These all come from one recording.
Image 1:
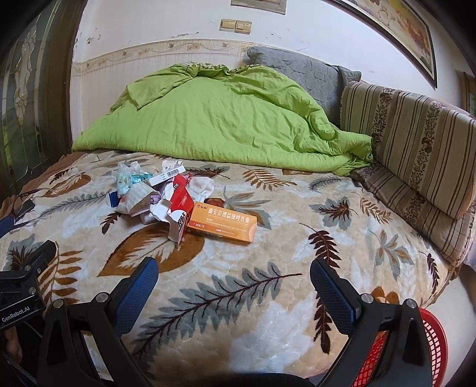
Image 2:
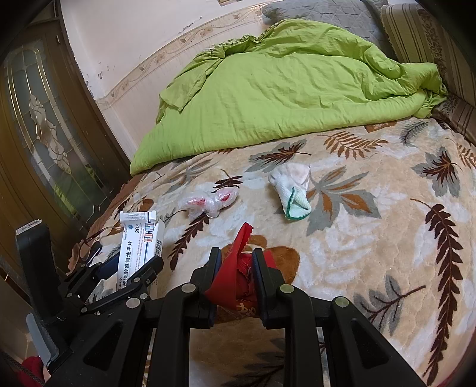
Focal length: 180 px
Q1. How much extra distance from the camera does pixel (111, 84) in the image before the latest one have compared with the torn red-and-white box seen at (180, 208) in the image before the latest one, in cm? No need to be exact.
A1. 47

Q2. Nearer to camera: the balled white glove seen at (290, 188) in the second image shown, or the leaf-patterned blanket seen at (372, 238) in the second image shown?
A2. leaf-patterned blanket

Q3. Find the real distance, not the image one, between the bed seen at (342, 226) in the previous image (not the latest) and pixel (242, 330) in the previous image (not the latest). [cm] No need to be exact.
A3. 31

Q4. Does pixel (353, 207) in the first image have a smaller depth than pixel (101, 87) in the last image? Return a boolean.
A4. true

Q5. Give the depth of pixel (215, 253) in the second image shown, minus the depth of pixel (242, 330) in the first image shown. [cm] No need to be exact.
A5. -6

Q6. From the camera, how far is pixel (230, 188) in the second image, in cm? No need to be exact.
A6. 32

